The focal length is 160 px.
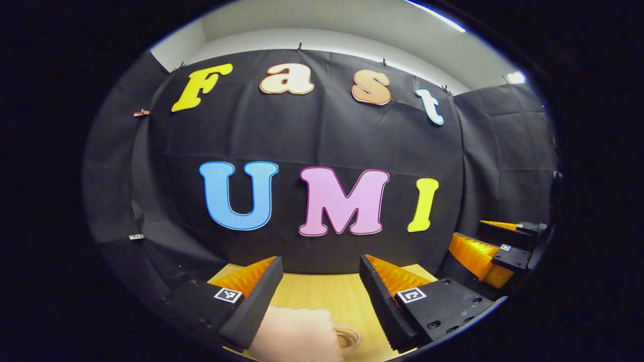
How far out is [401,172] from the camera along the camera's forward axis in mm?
560

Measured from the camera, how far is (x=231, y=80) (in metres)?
0.47

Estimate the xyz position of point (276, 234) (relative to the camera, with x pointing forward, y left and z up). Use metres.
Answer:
(0.555, 0.164, -0.215)

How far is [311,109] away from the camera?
510 millimetres

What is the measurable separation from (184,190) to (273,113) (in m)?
0.54

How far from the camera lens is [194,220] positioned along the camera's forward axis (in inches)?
21.79

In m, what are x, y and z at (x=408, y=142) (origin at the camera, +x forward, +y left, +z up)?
(0.553, -0.345, 0.187)

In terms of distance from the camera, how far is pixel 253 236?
0.56 m

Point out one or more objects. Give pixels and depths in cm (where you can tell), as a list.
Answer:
- black cloth wall (322,140): 52.2 cm
- pale pink suitcase (294,332)
- light wooden table (322,296)

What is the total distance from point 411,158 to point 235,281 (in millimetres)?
658

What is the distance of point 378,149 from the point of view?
544 mm

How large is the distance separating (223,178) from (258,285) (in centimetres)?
53.1

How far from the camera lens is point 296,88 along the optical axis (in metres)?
0.49

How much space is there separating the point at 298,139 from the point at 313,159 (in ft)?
0.31

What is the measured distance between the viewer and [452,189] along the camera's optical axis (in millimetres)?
534
